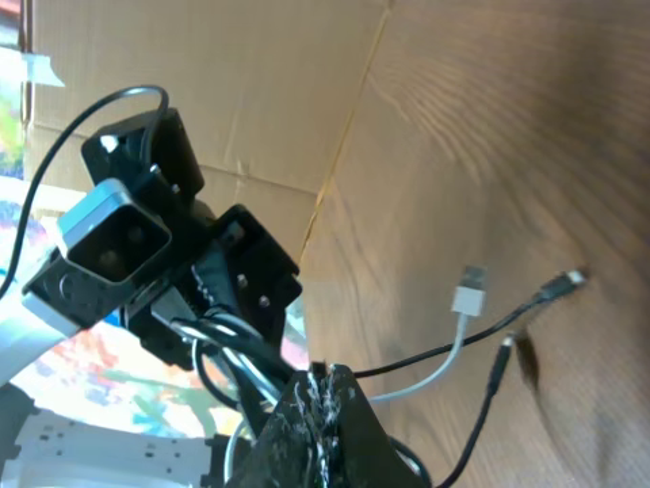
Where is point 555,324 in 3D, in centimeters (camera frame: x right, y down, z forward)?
(14.7, 5.1, 28.3)

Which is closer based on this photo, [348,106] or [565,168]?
[565,168]

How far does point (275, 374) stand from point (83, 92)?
0.801 metres

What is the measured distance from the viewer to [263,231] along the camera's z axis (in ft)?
0.884

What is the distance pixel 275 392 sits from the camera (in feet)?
0.646

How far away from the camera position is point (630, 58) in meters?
0.273

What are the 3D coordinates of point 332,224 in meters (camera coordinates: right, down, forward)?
(0.014, -0.037, 0.830)

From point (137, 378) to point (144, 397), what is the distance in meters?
0.076

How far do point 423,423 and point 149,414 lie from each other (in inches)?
42.99

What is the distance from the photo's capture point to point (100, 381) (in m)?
1.170

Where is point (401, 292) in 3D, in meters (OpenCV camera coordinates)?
(0.086, 0.054, 0.499)

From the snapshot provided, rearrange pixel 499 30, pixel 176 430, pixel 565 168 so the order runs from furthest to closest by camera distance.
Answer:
pixel 176 430, pixel 499 30, pixel 565 168

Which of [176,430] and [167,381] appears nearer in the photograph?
[167,381]

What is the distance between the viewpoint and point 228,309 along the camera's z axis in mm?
225

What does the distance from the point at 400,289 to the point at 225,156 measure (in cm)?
53.0

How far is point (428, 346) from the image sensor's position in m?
0.421

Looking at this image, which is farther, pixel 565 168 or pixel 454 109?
pixel 454 109

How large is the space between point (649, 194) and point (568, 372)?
11.1 centimetres

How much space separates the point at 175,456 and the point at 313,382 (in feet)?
1.572

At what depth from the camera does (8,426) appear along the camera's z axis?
42.1cm

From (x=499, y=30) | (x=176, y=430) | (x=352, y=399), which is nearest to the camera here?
(x=352, y=399)

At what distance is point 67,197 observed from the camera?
892 millimetres

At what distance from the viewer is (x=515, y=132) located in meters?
0.365
